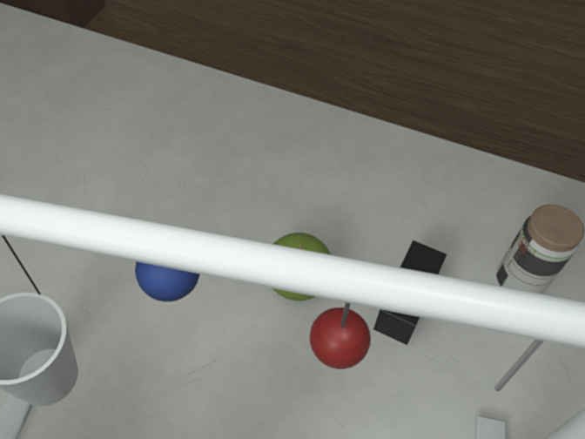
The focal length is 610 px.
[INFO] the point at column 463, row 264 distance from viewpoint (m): 0.79
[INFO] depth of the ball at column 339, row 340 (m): 0.38
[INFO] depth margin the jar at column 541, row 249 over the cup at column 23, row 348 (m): 0.20
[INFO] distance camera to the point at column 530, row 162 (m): 1.89
